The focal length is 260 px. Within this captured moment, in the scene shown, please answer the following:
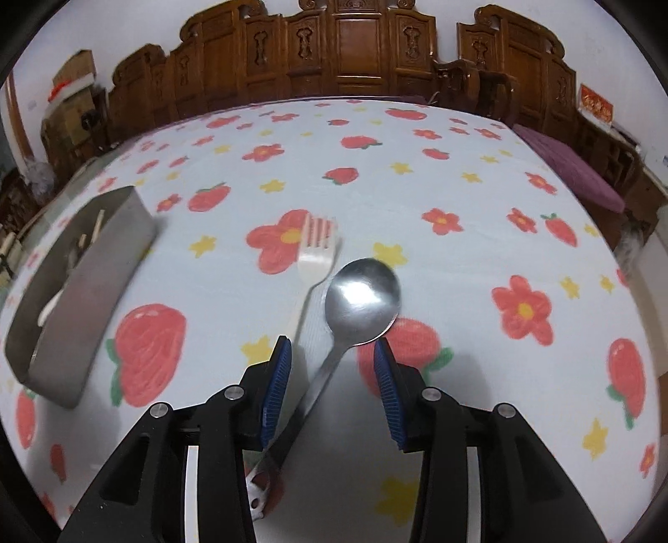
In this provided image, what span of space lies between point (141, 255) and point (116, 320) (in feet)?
0.221

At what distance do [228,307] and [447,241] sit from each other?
0.164m

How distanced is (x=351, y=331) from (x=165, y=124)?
170.2 cm

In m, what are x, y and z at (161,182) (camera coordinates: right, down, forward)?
(-0.246, -0.143, 0.289)

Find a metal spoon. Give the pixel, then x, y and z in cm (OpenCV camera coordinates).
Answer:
(361, 296), at (1.6, 0.8, 13.8)

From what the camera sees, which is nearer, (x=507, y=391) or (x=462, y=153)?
(x=507, y=391)

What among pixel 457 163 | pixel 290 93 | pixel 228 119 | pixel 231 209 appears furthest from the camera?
pixel 290 93

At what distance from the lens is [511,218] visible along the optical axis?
0.655ft

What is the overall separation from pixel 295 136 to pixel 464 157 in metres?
0.238

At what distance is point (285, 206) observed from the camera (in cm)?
21.8

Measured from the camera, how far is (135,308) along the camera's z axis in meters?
0.159

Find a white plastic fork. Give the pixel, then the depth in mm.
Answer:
(316, 250), 177 mm

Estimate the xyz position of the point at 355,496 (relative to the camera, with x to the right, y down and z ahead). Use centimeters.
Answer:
(1.1, 9.9, 8.8)

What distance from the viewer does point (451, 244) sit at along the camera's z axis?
0.589ft

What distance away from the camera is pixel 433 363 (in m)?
0.127

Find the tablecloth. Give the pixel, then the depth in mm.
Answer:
(376, 176), 243 mm

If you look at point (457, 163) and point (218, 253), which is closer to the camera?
point (218, 253)

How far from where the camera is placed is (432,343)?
5.29 inches

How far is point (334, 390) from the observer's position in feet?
0.401

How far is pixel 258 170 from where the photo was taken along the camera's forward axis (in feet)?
0.879
